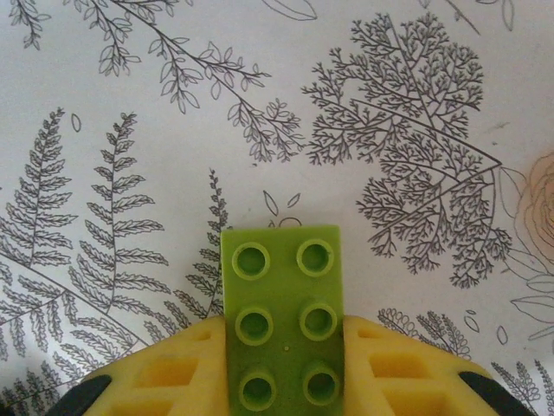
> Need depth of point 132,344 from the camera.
approximately 0.094 m
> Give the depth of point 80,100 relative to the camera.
approximately 0.095 m
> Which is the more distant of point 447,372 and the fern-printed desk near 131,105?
the fern-printed desk near 131,105
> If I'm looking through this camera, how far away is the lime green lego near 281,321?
approximately 0.086 m
